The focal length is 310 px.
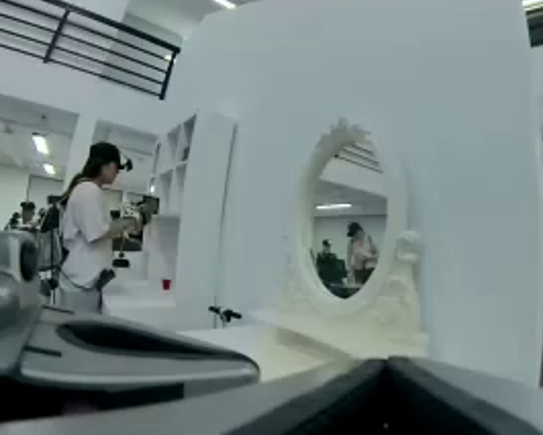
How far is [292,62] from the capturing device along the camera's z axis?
5.081ft

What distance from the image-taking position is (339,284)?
3.517 ft

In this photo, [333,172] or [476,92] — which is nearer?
[476,92]

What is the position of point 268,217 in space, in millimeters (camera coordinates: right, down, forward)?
(-16, 0, 1508)

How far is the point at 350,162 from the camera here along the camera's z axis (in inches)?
43.07

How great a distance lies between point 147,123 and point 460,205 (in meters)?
3.918

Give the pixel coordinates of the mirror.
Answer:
(346, 227)

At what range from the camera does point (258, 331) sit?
121.6 cm

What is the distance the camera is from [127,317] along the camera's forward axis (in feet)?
5.543

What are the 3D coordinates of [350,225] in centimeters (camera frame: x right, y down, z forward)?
(27.0, 3.1, 107.0)

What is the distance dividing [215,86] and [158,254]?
4.445 feet

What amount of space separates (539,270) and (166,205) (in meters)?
2.232

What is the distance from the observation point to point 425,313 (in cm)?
76.4

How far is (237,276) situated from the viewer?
67.33 inches

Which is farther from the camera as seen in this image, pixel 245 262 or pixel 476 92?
pixel 245 262

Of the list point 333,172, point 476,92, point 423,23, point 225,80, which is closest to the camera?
point 476,92

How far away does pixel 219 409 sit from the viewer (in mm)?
74

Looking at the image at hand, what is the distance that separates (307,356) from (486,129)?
2.997 feet
